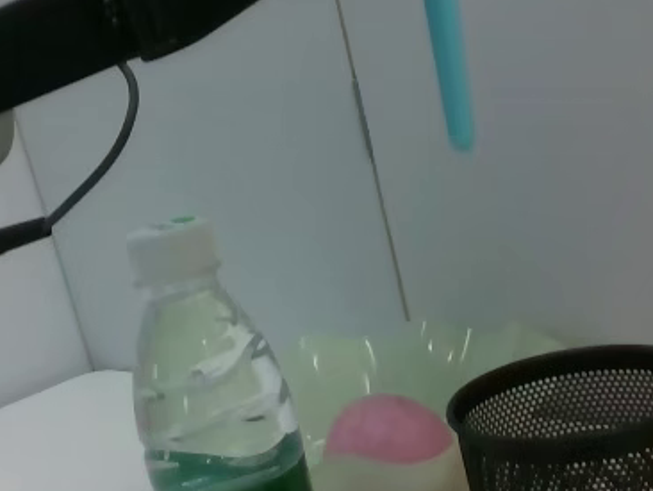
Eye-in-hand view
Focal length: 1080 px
- real distance pixel [557, 131] to pixel [288, 25]: 0.198 m
- pixel [618, 313] camera depth: 0.570 m
- pixel [618, 313] to pixel [623, 275] straight line: 0.021 m
